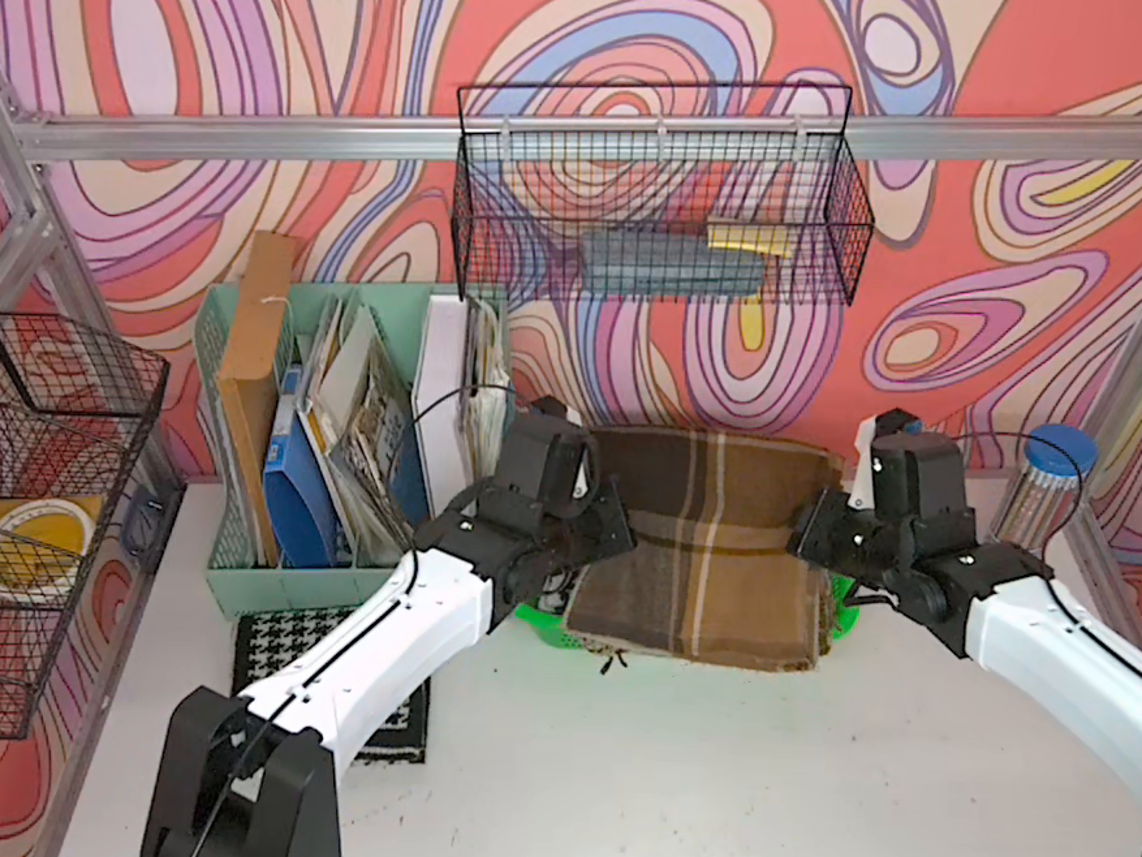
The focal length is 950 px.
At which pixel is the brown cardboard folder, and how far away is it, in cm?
(250, 386), 84.7 cm
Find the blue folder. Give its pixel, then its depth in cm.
(305, 525), 98.0 cm
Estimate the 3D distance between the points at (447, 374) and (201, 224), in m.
0.313
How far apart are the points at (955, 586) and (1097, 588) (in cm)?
62.1
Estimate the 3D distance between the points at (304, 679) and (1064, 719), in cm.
45.0
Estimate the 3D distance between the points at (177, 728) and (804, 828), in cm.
63.3
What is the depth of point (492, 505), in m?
0.702
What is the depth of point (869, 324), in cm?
110.6
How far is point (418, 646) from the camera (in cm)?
58.1
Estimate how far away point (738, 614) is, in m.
0.913
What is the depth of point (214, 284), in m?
1.042
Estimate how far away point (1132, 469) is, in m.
1.162
